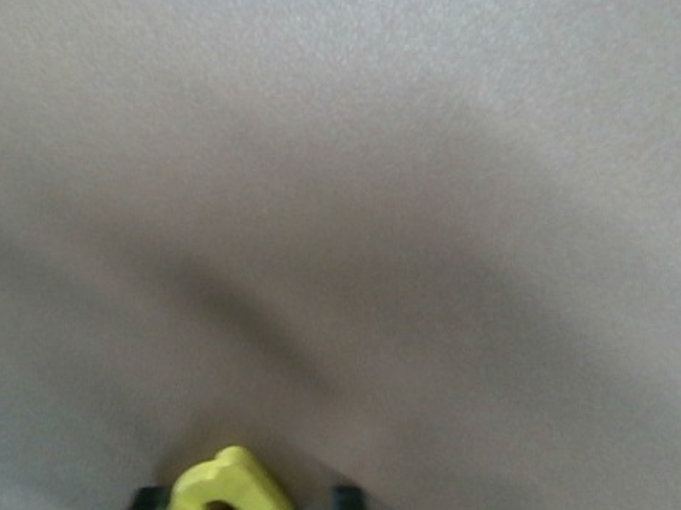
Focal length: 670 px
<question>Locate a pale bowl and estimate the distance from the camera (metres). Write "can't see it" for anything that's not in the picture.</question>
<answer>can't see it</answer>
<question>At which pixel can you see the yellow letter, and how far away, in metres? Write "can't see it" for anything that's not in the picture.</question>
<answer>x=230, y=509, 0.148 metres</answer>
